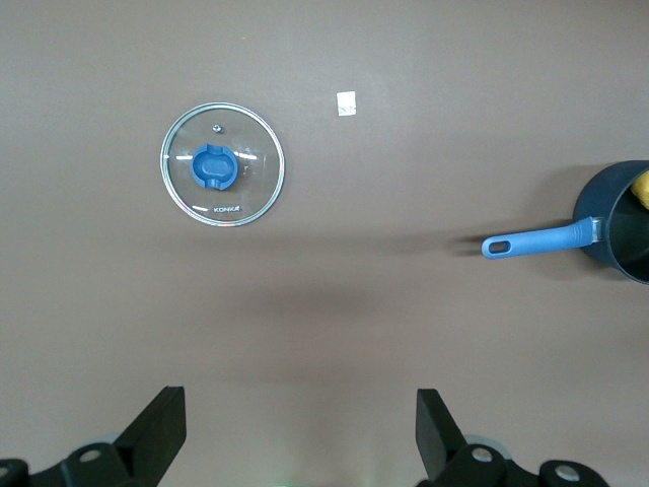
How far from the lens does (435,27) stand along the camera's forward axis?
20.61 inches

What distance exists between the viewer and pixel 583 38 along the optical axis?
0.531 metres

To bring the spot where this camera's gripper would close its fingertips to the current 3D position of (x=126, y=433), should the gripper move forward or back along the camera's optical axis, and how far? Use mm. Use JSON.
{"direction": "back", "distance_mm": 49}

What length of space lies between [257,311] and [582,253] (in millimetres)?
512

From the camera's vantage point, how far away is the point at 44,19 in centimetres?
51.1

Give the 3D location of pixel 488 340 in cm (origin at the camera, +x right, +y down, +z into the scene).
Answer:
(25.9, 14.9, 63.1)

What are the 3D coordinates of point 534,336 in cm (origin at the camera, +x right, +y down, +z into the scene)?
(33.6, 14.3, 63.2)

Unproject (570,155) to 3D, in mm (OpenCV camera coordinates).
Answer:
(353, -134, 567)

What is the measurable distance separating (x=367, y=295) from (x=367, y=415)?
0.694 feet

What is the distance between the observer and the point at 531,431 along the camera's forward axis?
671mm

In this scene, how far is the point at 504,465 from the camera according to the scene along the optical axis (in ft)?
0.329

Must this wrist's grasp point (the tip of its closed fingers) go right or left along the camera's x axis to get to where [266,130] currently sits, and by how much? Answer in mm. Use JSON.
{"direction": "left", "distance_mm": 76}

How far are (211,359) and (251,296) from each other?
127mm

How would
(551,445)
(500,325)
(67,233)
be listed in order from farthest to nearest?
1. (551,445)
2. (500,325)
3. (67,233)

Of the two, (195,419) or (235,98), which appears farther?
(195,419)

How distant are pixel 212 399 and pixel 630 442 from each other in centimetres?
72.5

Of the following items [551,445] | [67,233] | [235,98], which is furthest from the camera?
[551,445]

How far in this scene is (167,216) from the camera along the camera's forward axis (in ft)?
1.886

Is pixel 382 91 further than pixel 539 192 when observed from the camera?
No

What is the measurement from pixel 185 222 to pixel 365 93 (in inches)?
12.51

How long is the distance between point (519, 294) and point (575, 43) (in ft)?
1.197

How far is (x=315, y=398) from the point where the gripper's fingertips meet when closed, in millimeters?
517

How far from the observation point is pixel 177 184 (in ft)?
1.850

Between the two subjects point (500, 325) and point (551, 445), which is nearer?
point (500, 325)

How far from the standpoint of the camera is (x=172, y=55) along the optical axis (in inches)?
20.64

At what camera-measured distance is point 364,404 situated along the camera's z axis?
25.64 inches

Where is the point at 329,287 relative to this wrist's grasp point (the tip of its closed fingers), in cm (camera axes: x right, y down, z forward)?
(1.2, -0.1, 44.1)
